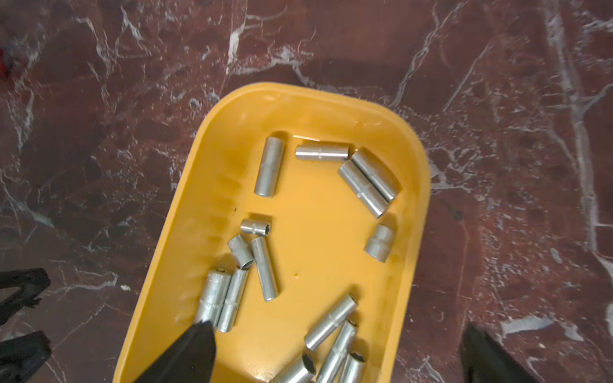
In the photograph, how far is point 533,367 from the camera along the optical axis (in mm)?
195

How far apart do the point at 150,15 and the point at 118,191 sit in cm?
18.8

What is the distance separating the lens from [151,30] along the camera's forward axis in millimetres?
337

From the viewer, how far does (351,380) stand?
216mm

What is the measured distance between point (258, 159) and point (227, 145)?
0.035m

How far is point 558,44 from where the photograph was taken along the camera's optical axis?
0.701 ft

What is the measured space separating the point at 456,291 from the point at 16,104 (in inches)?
20.22

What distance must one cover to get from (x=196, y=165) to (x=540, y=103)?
0.875 ft

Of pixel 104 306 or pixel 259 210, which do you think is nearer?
pixel 259 210

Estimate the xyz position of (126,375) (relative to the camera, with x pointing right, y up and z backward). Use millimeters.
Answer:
(-117, -112, -214)

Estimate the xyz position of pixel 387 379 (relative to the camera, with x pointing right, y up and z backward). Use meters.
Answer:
(0.044, -0.093, -0.162)

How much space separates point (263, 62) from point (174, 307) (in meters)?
0.216

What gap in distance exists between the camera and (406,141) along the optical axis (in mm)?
180

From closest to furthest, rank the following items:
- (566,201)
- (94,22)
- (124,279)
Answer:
(566,201) < (124,279) < (94,22)

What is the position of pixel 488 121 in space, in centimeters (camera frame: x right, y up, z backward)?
(14.7, 5.3, -22.3)

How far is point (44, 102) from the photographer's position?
0.367 metres

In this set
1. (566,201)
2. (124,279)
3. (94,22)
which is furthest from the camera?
(94,22)

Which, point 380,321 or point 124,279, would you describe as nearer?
point 380,321

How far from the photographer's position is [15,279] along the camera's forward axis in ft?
0.765

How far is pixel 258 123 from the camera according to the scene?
9.77 inches

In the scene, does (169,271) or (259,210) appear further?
(259,210)

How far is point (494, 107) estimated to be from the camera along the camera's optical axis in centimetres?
22.2

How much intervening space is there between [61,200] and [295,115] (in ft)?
0.906
